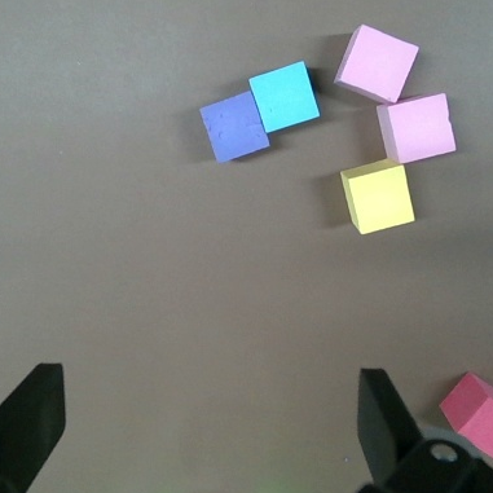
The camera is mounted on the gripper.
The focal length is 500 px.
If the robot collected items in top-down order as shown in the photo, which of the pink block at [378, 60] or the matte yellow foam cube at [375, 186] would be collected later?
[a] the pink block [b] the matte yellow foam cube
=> b
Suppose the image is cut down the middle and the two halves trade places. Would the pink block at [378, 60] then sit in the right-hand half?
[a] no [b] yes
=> a
